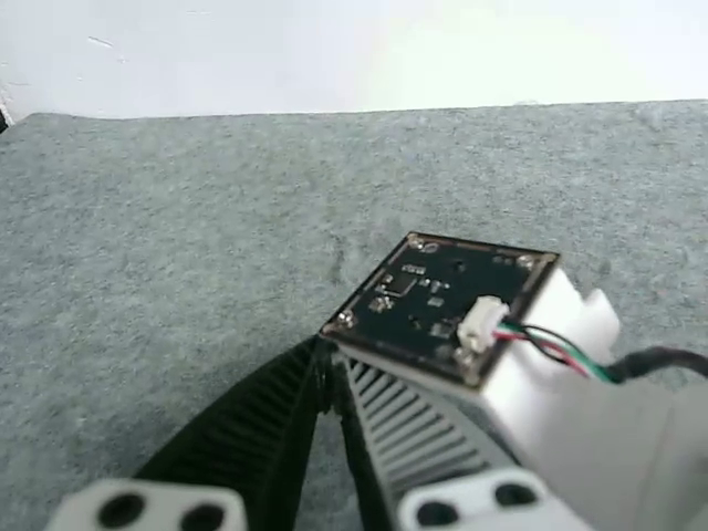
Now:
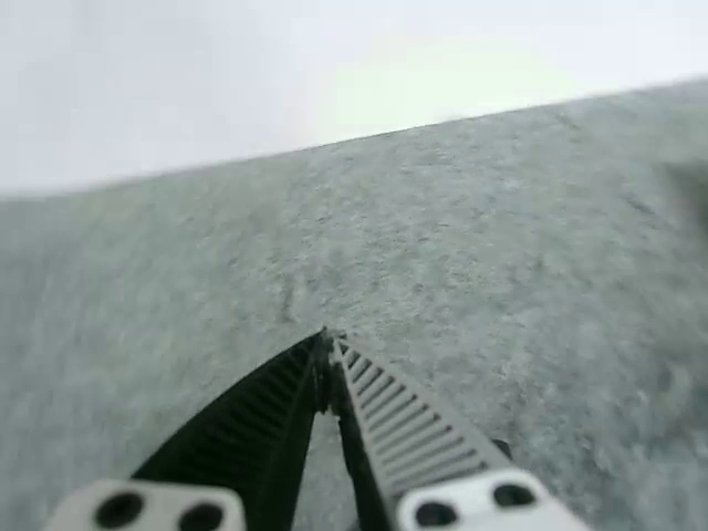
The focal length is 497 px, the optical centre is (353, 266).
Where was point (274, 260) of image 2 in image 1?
[328, 220]
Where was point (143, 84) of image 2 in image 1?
[216, 20]
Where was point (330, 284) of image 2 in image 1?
[383, 253]
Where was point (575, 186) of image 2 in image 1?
[649, 193]
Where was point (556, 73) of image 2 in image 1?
[644, 72]
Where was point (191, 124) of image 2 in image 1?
[258, 69]
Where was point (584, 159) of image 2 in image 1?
[661, 167]
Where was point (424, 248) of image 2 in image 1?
[483, 232]
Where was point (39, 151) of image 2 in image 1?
[101, 72]
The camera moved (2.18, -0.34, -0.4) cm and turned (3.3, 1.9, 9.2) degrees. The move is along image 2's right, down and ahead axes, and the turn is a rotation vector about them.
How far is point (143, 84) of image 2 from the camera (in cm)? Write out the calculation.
Same point in image 1: (216, 20)
Lens distortion: small
With the camera's turn undone = (216, 20) rotated by (-3.3, -1.9, -9.2) degrees = (167, 78)
Disparity in x = 167 - 143 = 24 px
Pixels from centre = 167 - 353 = -186 px
Depth = (focal length * move right - pixels from centre * move ahead) / disparity = (497 * 2.18 - (-186) * (-0.4)) / 24 = (1083.46 - 74.4) / 24 = 1009.06 / 24 = 42.0 cm
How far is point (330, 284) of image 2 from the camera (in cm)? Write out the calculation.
Same point in image 1: (383, 253)
Lens distortion: small
With the camera's turn undone = (383, 253) rotated by (-3.3, -1.9, -9.2) degrees = (366, 278)
Disparity in x = 366 - 330 = 36 px
Pixels from centre = 366 - 353 = 13 px
Depth = (focal length * move right - pixels from centre * move ahead) / disparity = (497 * 2.18 - 13 * (-0.4)) / 36 = (1083.46 - (-5.2)) / 36 = 1088.66 / 36 = 30.2 cm
